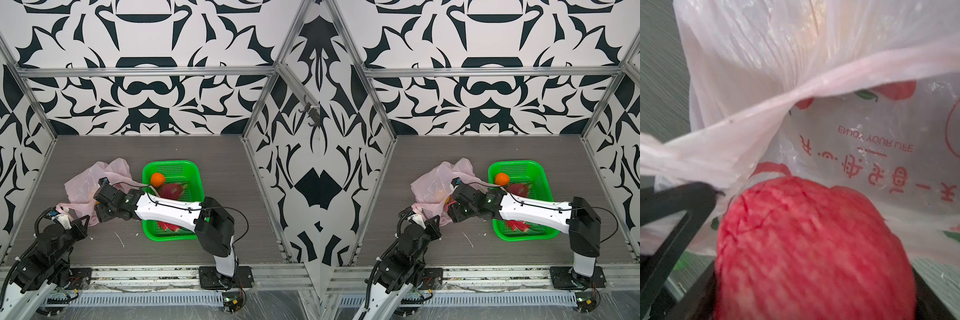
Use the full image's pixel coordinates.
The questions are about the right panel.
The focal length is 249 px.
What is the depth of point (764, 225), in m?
0.077
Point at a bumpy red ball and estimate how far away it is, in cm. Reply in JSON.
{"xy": [807, 275], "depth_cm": 6.8}
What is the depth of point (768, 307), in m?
0.067
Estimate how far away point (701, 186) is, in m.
0.119
